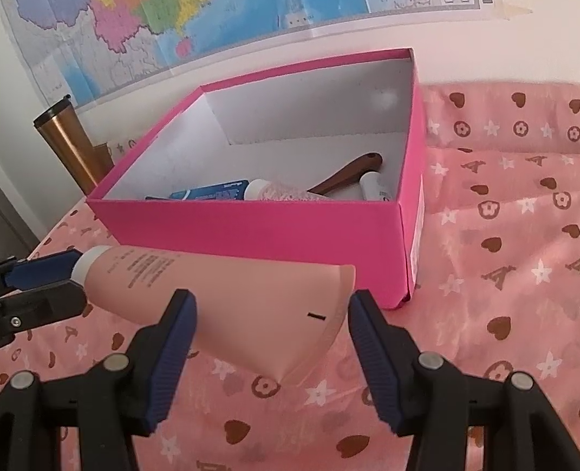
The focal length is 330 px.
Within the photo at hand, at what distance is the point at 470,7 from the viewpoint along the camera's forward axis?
26.3 cm

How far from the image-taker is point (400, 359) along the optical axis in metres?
0.081

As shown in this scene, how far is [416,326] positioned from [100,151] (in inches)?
26.47

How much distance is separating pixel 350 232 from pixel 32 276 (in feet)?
0.666

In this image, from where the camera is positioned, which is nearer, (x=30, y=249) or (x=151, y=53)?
(x=151, y=53)

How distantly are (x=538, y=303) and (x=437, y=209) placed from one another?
5.00 inches

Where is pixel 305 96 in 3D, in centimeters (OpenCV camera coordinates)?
(2.0, -17.1, 38.5)

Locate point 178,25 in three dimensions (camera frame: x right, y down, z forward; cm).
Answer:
(-15.9, -30.5, 39.5)

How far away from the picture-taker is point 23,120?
0.722 meters

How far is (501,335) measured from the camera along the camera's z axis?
0.602ft

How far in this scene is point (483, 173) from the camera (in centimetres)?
29.7

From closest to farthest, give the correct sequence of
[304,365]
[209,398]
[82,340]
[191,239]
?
[304,365], [209,398], [191,239], [82,340]

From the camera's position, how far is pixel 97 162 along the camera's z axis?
542 mm

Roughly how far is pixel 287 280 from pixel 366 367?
4.6cm

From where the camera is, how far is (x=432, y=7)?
0.282 metres

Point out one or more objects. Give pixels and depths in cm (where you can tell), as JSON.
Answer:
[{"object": "pink patterned bedspread", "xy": [554, 307]}, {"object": "pillow", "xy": [521, 112], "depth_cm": 29.8}, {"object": "bronze tumbler", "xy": [66, 144], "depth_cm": 47.8}, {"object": "open box", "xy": [255, 226], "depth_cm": 21.0}]

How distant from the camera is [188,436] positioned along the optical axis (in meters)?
0.198

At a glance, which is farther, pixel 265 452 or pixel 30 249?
pixel 30 249
